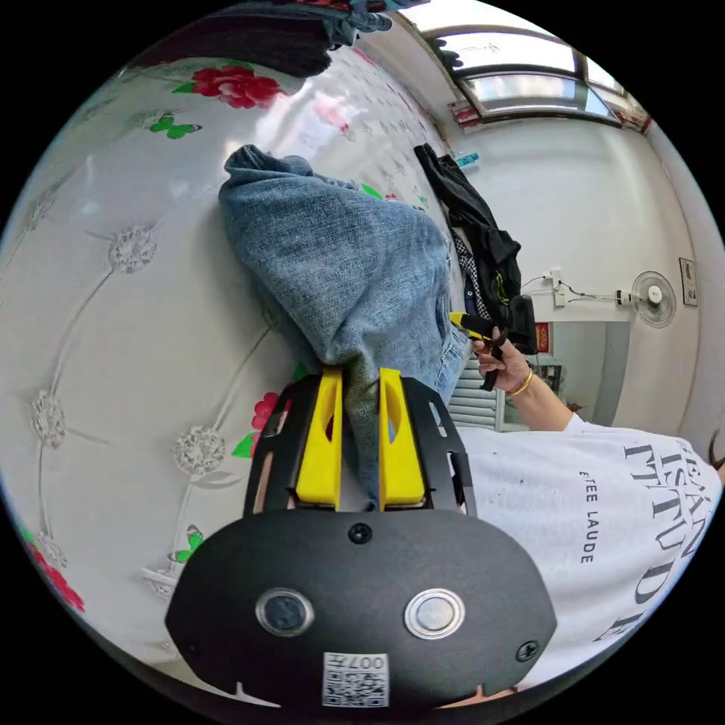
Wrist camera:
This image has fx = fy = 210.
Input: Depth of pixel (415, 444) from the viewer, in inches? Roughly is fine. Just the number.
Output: 3
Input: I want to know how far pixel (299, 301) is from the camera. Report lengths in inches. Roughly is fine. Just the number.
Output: 3
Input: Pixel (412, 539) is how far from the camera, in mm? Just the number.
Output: 44
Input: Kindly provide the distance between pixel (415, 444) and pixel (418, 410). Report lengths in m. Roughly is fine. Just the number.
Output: 0.02
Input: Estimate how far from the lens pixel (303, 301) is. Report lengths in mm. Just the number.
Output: 87
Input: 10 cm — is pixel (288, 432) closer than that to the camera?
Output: yes
